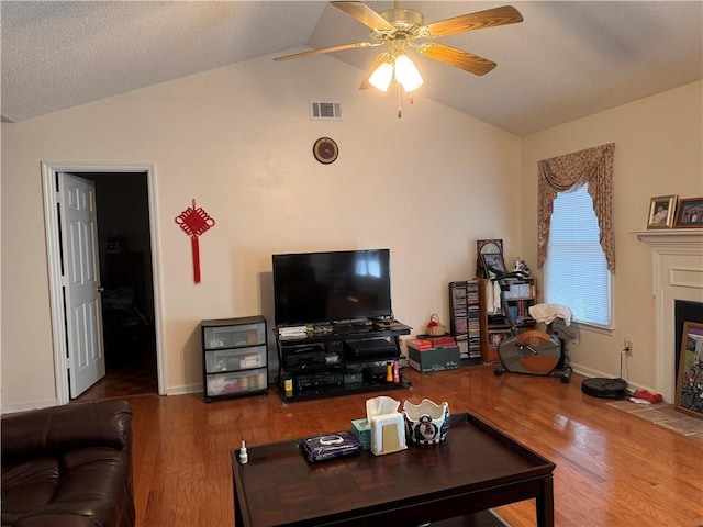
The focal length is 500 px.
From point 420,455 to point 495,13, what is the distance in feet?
6.70

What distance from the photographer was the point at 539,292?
534 centimetres

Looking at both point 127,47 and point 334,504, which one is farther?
point 127,47

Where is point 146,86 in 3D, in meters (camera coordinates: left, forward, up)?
(1.78, 4.34, 1.54)

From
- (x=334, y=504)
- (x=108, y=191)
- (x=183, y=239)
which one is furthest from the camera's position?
(x=108, y=191)

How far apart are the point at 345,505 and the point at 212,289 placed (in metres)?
3.20

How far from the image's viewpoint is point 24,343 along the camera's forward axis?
13.6 feet

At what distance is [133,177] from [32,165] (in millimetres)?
2837

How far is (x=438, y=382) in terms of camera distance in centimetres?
468

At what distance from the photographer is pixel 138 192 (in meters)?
7.13

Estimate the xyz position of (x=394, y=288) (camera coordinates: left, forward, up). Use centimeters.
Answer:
(-45, 514, -25)

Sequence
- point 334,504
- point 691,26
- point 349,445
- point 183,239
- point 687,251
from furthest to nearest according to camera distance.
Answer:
point 183,239
point 687,251
point 691,26
point 349,445
point 334,504

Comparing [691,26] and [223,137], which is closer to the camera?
[691,26]

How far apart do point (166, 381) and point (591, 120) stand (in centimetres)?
452

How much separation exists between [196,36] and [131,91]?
999 mm

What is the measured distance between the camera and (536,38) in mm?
3643

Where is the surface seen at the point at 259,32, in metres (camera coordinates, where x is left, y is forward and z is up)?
(0.75, 4.08, 1.89)

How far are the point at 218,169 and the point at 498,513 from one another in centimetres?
354

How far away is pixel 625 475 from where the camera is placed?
2.78 m

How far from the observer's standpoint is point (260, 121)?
4.66 meters

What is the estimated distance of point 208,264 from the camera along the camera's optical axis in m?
4.57

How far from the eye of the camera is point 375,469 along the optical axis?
1.95 m
